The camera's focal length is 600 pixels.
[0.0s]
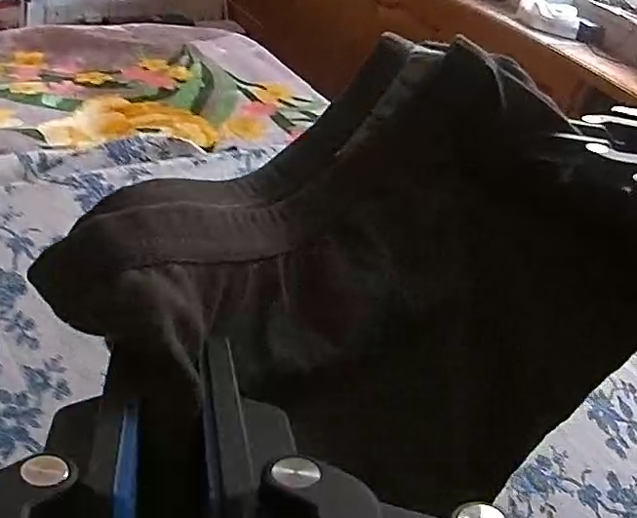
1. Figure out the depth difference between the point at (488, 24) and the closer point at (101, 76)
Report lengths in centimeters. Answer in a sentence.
Depth difference is 26.4cm.
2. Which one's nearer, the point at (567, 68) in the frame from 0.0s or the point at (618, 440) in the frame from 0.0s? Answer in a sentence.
The point at (618, 440) in the frame from 0.0s is nearer the lens.
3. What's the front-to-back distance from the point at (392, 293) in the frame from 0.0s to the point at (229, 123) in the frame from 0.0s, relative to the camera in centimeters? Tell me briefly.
96.3cm farther.
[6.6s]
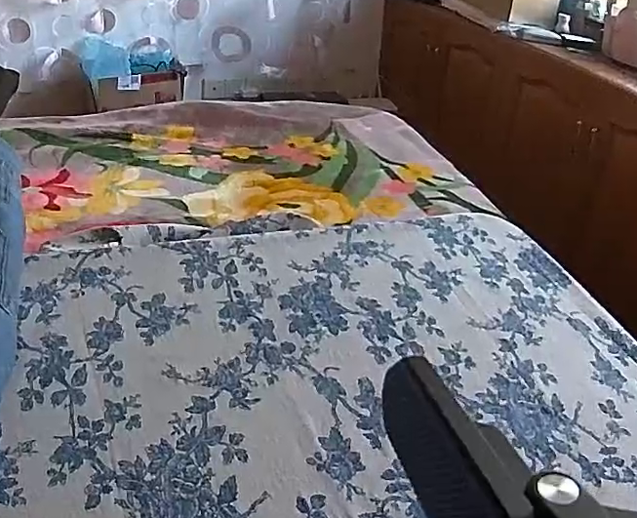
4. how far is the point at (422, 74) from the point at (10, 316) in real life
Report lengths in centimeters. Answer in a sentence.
They're about 201.7cm apart.
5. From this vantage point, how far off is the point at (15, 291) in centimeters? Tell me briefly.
Roughly 30.4cm from the viewpoint.
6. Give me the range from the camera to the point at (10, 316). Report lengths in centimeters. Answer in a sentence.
The depth is 28.5cm.
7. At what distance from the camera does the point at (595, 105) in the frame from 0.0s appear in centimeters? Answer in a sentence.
I'd estimate 128.6cm.
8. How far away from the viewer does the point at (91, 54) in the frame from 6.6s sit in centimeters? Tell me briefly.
Depth: 185.5cm.
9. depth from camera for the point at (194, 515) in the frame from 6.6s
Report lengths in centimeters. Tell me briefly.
Depth: 27.7cm.
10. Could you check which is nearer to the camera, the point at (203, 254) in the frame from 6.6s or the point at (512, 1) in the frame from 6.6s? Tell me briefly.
Going with the point at (203, 254) in the frame from 6.6s.
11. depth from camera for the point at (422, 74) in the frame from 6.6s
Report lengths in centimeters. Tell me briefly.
Approximately 210.1cm.
